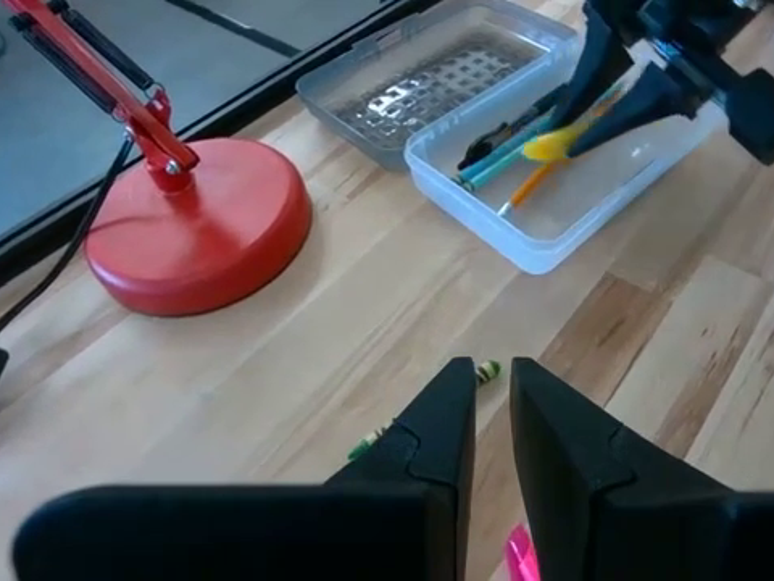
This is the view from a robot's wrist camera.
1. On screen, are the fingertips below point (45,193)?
yes
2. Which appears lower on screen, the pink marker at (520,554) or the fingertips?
the pink marker at (520,554)
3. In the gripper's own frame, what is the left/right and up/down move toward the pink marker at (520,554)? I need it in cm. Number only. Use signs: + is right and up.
(2.0, -12.8)
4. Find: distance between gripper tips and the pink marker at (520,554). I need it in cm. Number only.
15.2
